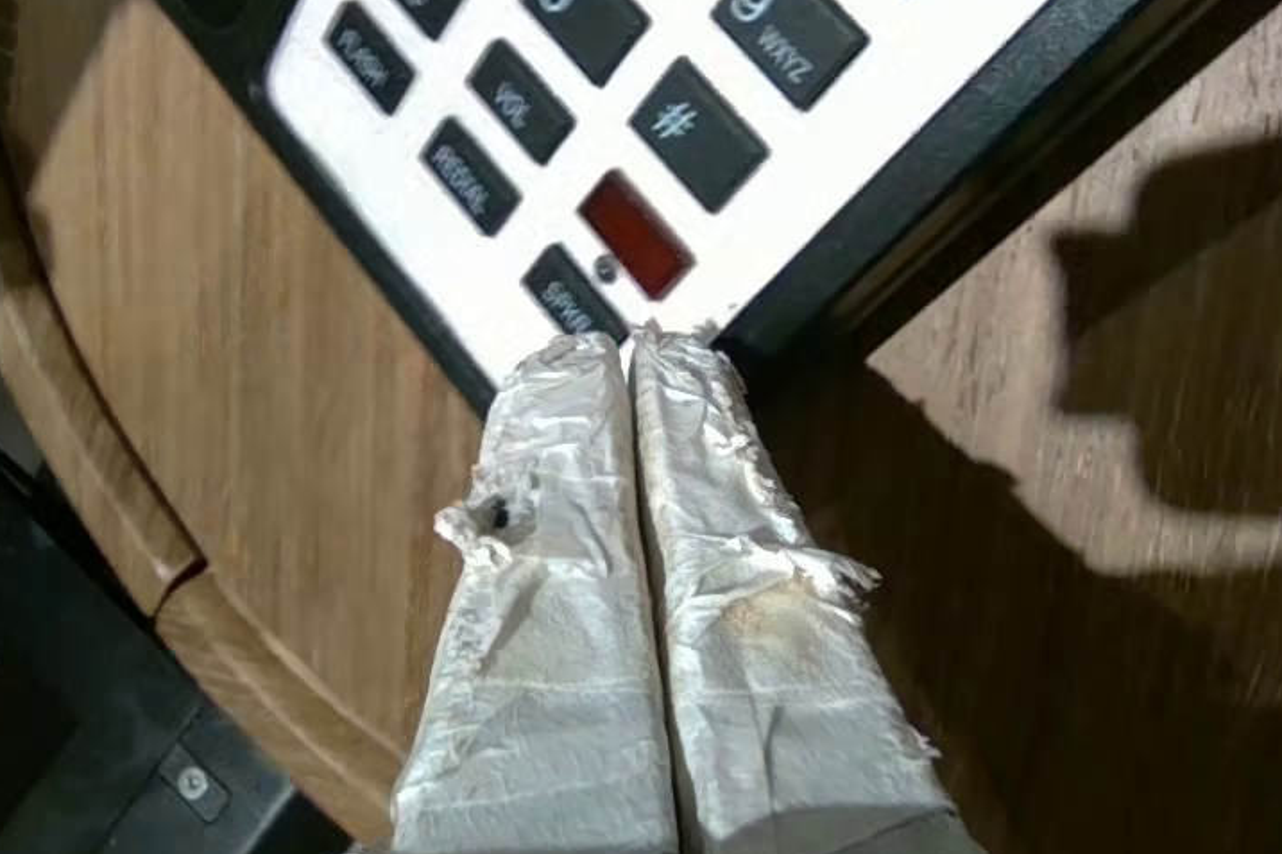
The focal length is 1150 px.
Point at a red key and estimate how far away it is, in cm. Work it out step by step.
Pixel: (638, 235)
Edges: (596, 186), (675, 285)
Size in pixels = √((675 - 596)² + (285 - 186)²) = 127 px
True size ≈ 1.5 cm
Distance = focal length × true size / size in pixels = 1150 × 1.5 / 127 = 13.6 cm
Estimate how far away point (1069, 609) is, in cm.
15.4
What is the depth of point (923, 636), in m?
0.165
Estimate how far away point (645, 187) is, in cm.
13.5
